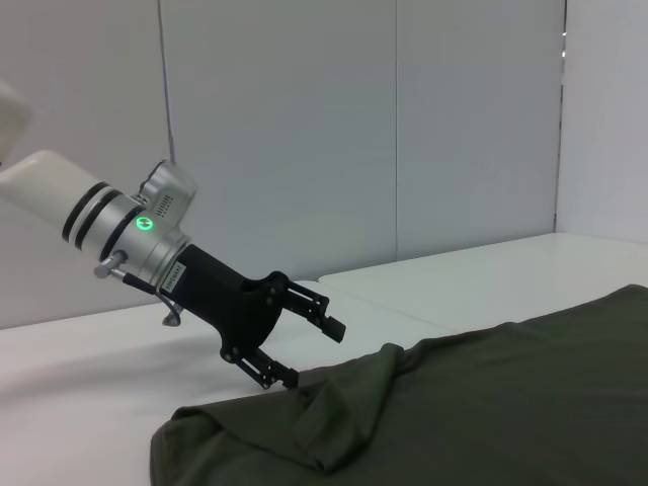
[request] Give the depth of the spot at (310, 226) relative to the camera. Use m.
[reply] 0.979 m.
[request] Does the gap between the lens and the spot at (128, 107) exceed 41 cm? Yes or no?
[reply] Yes.
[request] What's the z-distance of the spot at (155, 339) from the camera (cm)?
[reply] 70.7 cm.
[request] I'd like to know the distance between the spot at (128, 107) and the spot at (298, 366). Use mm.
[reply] 423 mm.
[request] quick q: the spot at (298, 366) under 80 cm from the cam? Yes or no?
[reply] Yes.
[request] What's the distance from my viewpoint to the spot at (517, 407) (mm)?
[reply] 494 mm.
